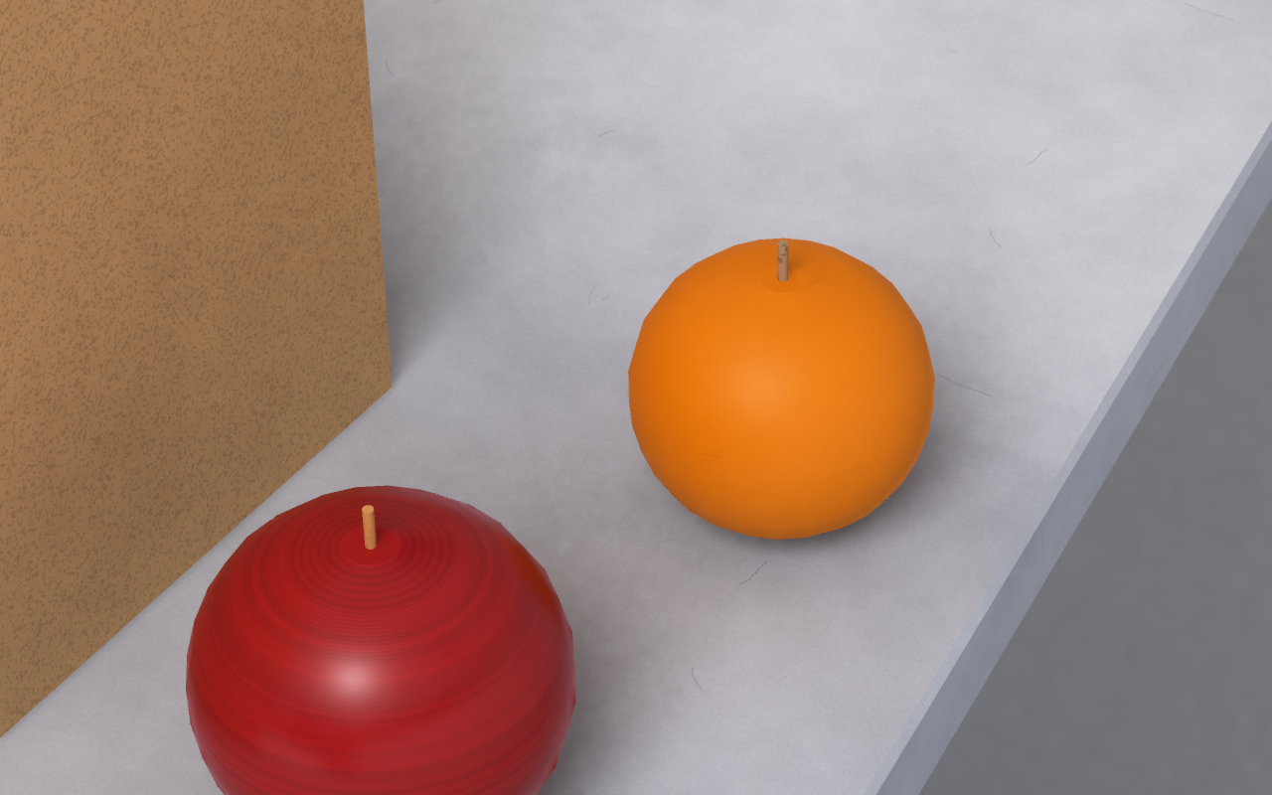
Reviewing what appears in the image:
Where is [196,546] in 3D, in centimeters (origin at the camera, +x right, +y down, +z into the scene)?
(-10.5, 3.5, 87.9)

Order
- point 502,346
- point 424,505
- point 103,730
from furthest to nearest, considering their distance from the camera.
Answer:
point 502,346, point 103,730, point 424,505

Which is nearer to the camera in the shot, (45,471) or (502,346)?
(45,471)

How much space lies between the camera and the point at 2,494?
2.639 ft

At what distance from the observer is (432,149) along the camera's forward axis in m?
1.008

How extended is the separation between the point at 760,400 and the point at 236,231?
0.126 meters

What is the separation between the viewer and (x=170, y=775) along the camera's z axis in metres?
0.829

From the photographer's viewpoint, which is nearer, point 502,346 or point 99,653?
point 99,653

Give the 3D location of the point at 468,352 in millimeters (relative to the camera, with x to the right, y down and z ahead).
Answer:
(-43, -12, 942)

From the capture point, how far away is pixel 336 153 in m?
0.869

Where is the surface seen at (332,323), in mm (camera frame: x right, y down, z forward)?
(-74, -18, 895)

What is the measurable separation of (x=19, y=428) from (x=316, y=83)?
111mm

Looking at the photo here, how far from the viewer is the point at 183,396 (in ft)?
2.792

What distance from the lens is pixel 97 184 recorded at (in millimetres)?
793

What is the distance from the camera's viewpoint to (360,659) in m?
0.756

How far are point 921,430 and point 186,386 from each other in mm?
172

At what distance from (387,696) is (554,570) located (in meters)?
0.128

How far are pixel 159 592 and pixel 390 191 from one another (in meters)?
0.165

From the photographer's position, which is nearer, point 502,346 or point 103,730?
point 103,730

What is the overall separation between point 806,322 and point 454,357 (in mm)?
127

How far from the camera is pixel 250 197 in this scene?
84.5 centimetres

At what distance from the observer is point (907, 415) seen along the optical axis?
856 mm

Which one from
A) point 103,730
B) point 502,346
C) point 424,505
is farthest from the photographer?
point 502,346
